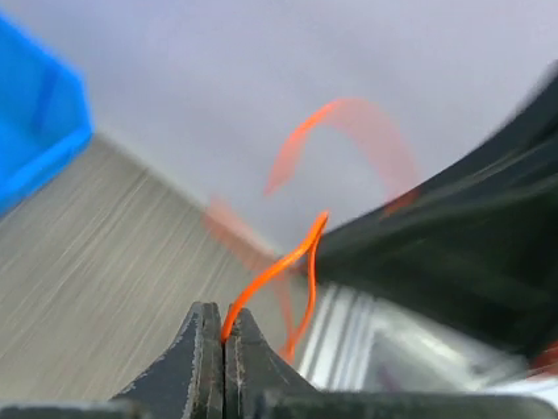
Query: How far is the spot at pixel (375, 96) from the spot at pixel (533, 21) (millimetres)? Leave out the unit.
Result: 160
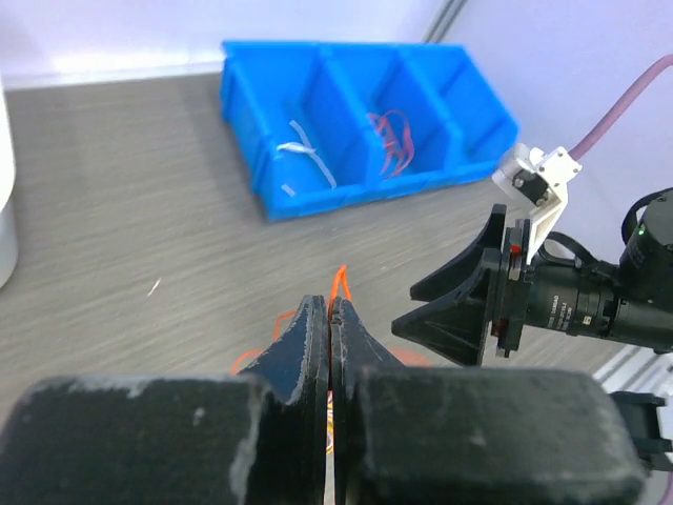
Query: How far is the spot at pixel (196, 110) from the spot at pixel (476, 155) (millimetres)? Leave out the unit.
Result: 500
